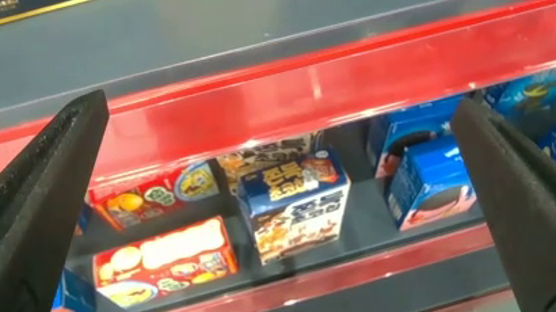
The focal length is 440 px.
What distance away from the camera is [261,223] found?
453 millimetres

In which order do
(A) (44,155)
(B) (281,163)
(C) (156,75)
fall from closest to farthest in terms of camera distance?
(A) (44,155) < (C) (156,75) < (B) (281,163)

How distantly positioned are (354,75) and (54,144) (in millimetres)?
145

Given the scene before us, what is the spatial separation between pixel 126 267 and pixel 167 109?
34.1cm

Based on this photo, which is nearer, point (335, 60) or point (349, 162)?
point (335, 60)

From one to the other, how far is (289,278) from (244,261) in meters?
0.057

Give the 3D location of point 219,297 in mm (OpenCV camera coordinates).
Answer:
(-72, 169, 534)

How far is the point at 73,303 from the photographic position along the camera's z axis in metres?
0.484

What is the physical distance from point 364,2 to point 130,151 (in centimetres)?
12.8

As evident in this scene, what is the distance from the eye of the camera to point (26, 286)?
0.079 m

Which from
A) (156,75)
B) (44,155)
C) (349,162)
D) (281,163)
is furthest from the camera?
(349,162)

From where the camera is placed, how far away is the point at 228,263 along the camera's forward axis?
52.0 centimetres

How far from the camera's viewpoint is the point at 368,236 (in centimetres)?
56.9

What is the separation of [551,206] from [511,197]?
0.037 ft

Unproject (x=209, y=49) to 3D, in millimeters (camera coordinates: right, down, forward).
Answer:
(-31, -48, 195)

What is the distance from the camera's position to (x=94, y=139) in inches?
4.48

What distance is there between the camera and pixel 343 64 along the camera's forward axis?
0.203 metres

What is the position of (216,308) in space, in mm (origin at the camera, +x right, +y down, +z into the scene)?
(-76, 186, 544)

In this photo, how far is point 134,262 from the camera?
0.480 meters

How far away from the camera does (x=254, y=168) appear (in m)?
0.526

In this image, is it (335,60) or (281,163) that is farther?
(281,163)

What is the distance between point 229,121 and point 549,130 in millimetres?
504

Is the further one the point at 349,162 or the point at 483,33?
the point at 349,162
